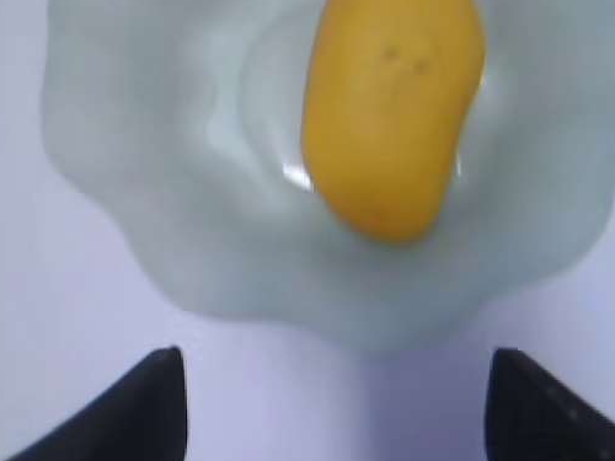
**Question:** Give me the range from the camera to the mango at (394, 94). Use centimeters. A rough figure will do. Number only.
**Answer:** 20

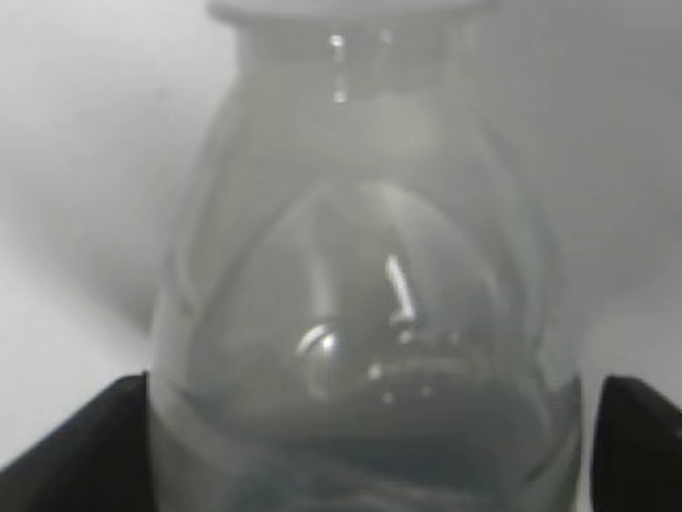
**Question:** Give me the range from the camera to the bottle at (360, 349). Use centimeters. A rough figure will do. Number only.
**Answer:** 13

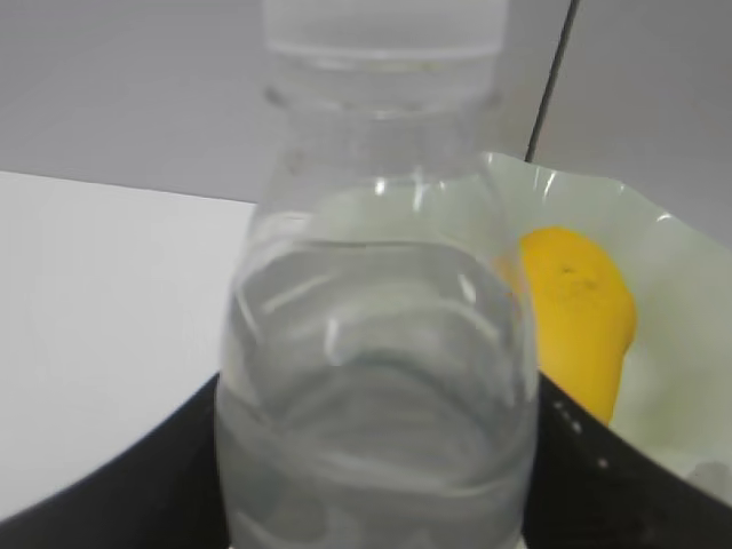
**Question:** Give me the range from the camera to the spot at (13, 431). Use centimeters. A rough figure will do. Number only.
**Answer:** 22

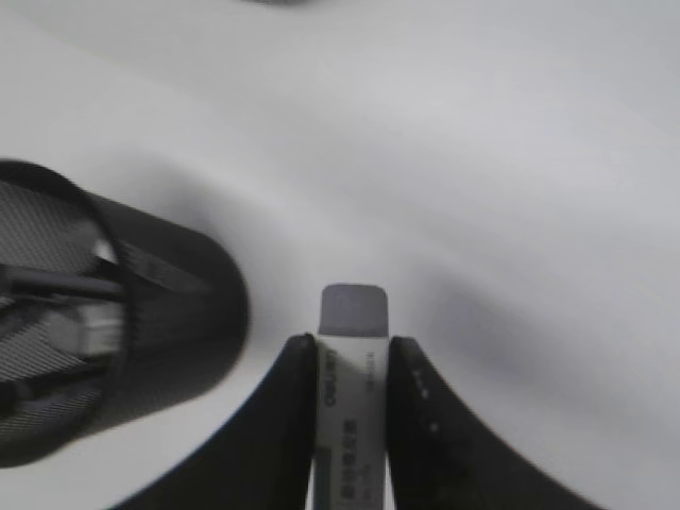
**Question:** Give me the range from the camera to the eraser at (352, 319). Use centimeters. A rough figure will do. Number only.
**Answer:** 11

